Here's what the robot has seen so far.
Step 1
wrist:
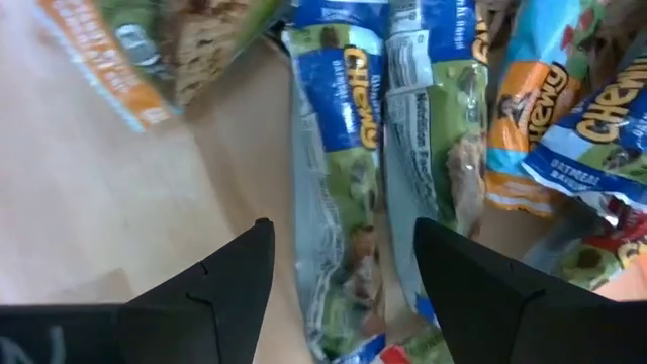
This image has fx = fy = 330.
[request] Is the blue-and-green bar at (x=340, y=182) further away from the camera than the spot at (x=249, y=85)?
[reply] No.
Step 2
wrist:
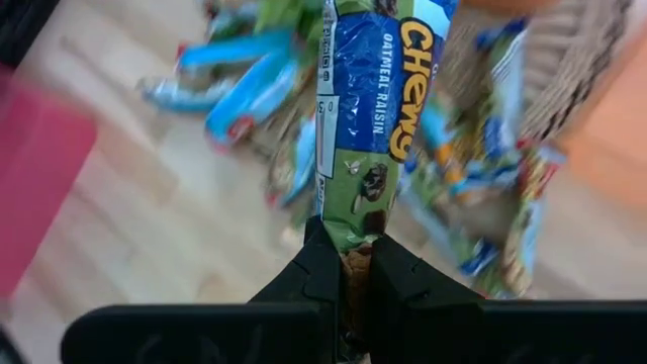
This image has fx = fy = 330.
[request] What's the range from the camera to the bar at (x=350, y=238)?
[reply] 8.5 cm.
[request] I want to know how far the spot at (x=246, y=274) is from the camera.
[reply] 31.0 cm.
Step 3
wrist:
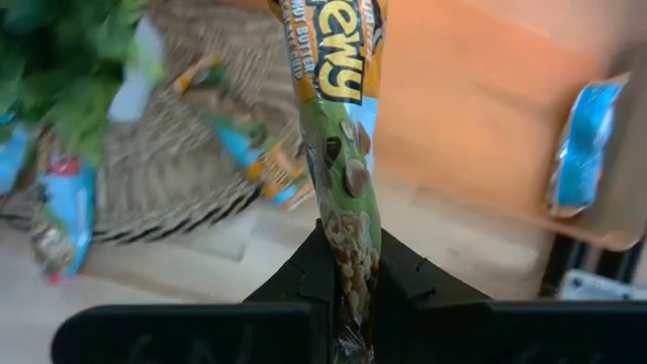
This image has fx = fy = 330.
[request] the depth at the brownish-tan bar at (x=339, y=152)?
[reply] 7.7 cm.
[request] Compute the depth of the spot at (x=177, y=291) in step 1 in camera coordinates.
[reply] 6.2 cm.
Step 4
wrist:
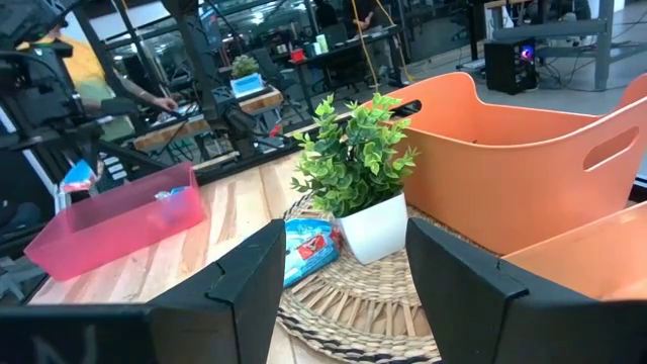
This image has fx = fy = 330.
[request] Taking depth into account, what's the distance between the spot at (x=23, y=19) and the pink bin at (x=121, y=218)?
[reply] 31.1 cm.
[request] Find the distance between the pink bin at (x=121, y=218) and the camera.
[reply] 50.6 cm.
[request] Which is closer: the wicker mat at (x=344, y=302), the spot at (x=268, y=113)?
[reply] The wicker mat at (x=344, y=302).
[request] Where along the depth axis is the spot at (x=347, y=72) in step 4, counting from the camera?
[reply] 445.3 cm.
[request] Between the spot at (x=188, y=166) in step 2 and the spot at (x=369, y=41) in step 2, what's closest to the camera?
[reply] The spot at (x=369, y=41) in step 2.
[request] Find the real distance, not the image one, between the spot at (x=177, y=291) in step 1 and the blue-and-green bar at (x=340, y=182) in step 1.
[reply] 5.9 cm.
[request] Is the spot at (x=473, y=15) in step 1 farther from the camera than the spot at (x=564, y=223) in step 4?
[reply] No.
